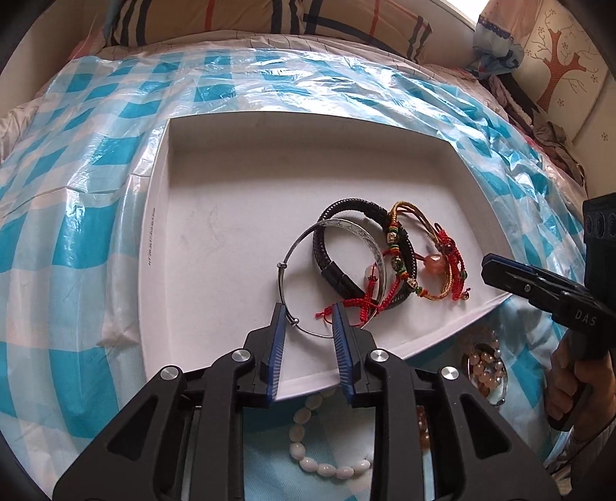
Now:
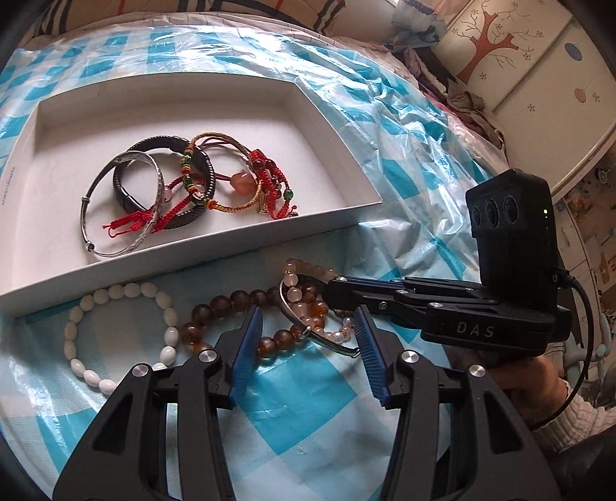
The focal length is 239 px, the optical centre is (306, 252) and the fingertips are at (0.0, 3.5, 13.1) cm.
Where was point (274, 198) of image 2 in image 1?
[458, 283]
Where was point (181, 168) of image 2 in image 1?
[390, 247]
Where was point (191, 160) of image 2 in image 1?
[396, 238]
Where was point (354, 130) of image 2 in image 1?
[502, 207]
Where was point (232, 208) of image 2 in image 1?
[437, 297]
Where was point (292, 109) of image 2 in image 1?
[447, 172]
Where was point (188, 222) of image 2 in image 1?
[393, 306]
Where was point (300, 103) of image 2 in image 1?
[457, 169]
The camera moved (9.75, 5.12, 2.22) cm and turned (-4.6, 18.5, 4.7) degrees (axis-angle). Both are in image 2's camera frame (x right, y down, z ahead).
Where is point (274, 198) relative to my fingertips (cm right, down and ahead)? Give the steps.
In image 1: (458, 283)
Lens distortion: too large to triangulate
Depth by eye: about 16.9 cm
Right of the camera = (x - centre x) * depth / focal length = (274 - 306) * 16.9 / 239 = -2.3 cm
Down from the camera = (y - centre y) * depth / focal length = (198 - 252) * 16.9 / 239 = -3.8 cm
Offset = (right, down, depth) - fingertips = (-2.3, -3.8, 16.9) - (0.0, 3.5, 13.1) = (-2.3, -7.3, 3.8) cm
If I closed now, would that point be between the fingertips? no
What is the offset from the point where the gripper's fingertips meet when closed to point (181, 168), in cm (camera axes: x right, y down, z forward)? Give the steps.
In image 1: (390, 247)
Lens distortion: too large to triangulate
Depth by eye: about 14.1 cm
Right of the camera: about -8.6 cm
Down from the camera: about -5.8 cm
Offset = (right, down, depth) - fingertips = (-8.6, -5.8, 14.1) - (0.0, 3.5, 13.1) = (-8.6, -9.3, 1.0) cm
If I closed now, would that point be between the fingertips? no
